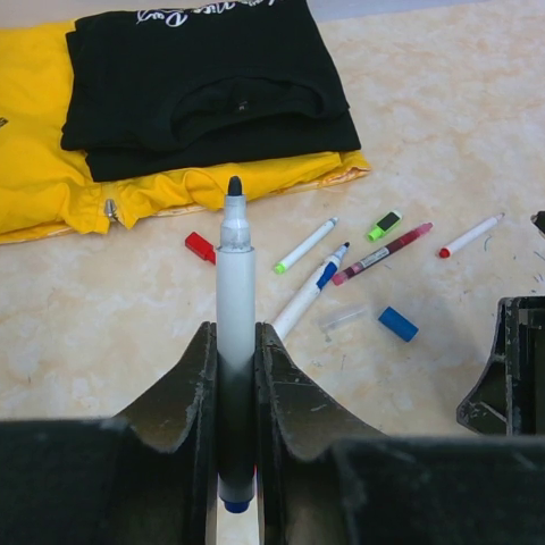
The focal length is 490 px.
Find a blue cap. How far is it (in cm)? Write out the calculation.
Position in the image: (395, 323)
Edge pixels: (382, 312), (413, 335)
Size in the image = sqrt((413 - 382)^2 + (335 - 312)^2) = 39 px
Physical size: about 3.1 cm
Distance from the camera = focal length * physical size / size in the image = 490 * 3.1 / 39 = 38.9 cm
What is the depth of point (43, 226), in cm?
43.2
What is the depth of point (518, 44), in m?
0.602
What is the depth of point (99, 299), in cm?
41.1
